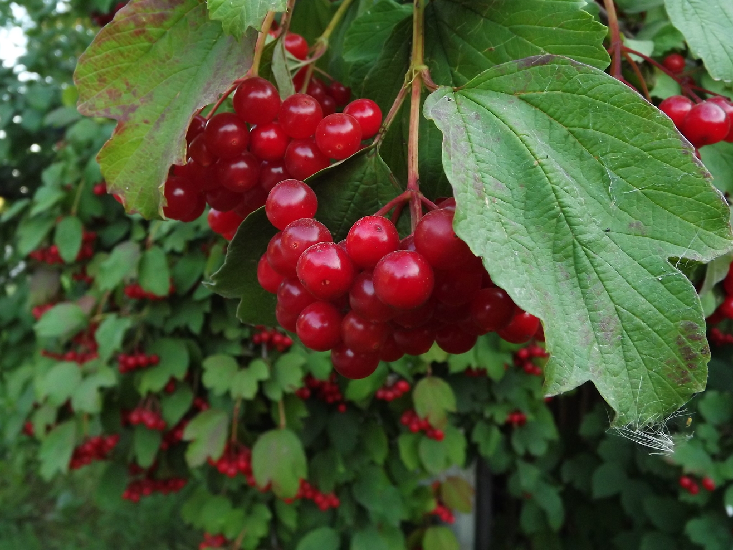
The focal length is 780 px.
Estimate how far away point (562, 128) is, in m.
0.127
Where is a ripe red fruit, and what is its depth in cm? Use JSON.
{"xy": [440, 241], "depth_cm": 11.7}
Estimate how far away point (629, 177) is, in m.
0.121
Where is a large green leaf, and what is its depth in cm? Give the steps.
Pixel: (586, 224)
Edges: (503, 67), (682, 401)
Size in pixels = √((682 - 503)² + (401 - 67)²) = 379 px
Real size ≈ 5.8 cm
Distance = focal length × real size / size in pixels = 780 × 5.8 / 379 = 11.9 cm
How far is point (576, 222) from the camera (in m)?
0.119
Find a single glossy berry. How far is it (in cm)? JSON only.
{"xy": [403, 279], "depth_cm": 11.4}
